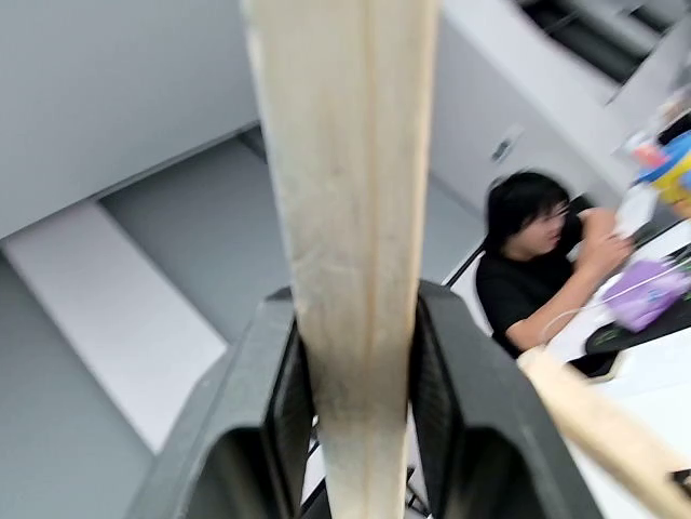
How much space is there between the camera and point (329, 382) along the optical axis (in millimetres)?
76

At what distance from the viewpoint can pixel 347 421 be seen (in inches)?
3.21

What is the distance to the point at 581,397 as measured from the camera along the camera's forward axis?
0.198 meters

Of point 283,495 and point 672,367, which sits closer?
point 283,495

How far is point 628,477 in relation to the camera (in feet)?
0.583

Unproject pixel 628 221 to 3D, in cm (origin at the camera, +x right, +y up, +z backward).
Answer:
(86.0, 16.5, -101.0)

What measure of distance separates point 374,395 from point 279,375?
0.027m

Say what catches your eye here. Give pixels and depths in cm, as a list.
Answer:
- board (346, 217): 5.7 cm

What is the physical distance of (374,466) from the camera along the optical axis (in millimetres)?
86

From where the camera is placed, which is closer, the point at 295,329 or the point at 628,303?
the point at 295,329

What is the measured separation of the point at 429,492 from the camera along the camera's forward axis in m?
0.069

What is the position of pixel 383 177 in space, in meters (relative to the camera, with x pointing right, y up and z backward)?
(0.005, 0.016, -0.053)

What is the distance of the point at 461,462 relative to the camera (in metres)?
0.054

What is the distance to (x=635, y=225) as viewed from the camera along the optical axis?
945 millimetres

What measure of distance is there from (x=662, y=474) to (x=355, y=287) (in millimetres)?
226

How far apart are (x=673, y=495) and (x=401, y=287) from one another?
0.223 m

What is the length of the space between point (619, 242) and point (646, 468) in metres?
0.876

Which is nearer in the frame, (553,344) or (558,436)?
(558,436)
